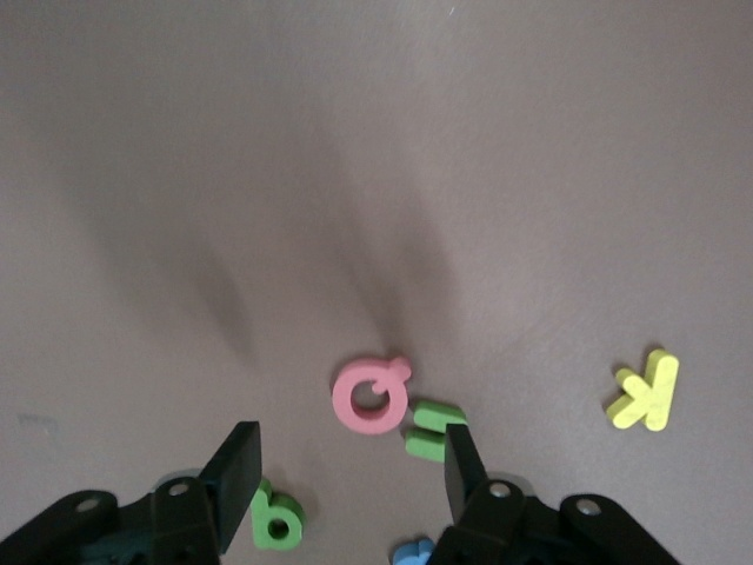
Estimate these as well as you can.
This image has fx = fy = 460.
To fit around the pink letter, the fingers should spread 3.2 cm.
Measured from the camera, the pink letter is 19.3 cm away.
